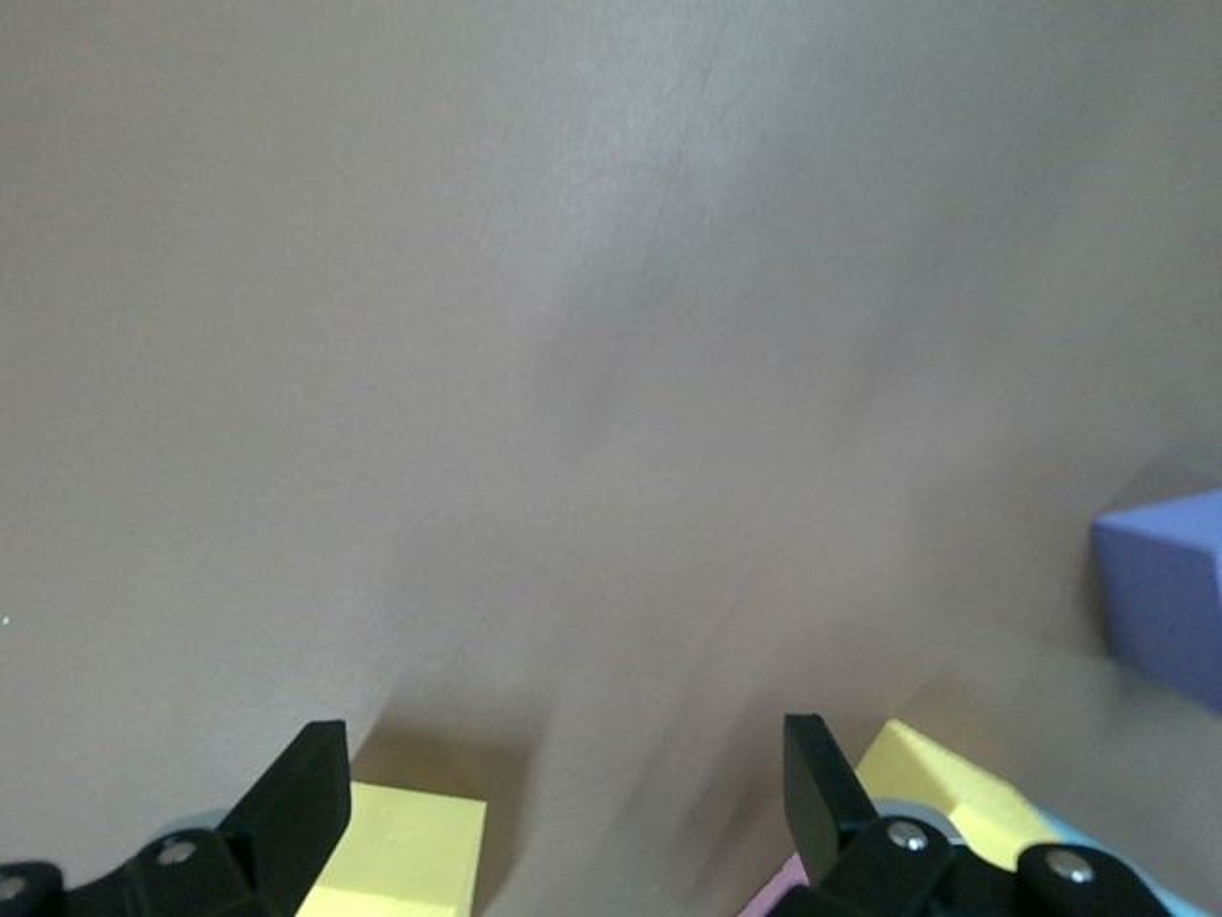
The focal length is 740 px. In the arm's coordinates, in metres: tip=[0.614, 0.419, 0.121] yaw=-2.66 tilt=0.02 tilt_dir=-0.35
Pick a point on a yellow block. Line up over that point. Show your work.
Yellow block: pixel (405, 860)
Where the gripper would land: (589, 584)
Gap right in the image ~ -0.063 m
Gap up in the image ~ -0.084 m
Image right, in the arm's axes = (cos(yaw), sin(yaw)) = (cos(-2.66), sin(-2.66)) = (-0.886, -0.463)
Image up, in the arm's axes = (-sin(yaw), cos(yaw)) = (0.463, -0.886)
Move = gap right * image right + gap up * image up = -0.063 * (-0.886, -0.463) + (-0.084) * (0.463, -0.886) = (0.017, 0.104) m
New position = tip + move = (0.614, 0.419) + (0.017, 0.104) = (0.631, 0.523) m
Length of the move = sqrt(0.017**2 + 0.104**2) = 0.105 m
Already lined up (within 0.02 m)? 0.105 >= 0.02, so no
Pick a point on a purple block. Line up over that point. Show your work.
Purple block: pixel (1159, 553)
Where the gripper would land: (589, 584)
Gap right in the image ~ 0.201 m
Gap up in the image ~ 0.017 m
Image right, in the arm's axes = (cos(yaw), sin(yaw)) = (cos(-2.66), sin(-2.66)) = (-0.886, -0.463)
Image up, in the arm's axes = (-sin(yaw), cos(yaw)) = (0.463, -0.886)
Move = gap right * image right + gap up * image up = 0.201 * (-0.886, -0.463) + 0.017 * (0.463, -0.886) = (-0.170, -0.108) m
New position = tip + move = (0.614, 0.419) + (-0.170, -0.108) = (0.444, 0.311) m
Length of the move = sqrt((-0.170)**2 + (-0.108)**2) = 0.201 m
Already lined up (within 0.02 m)? 0.201 >= 0.02, so no
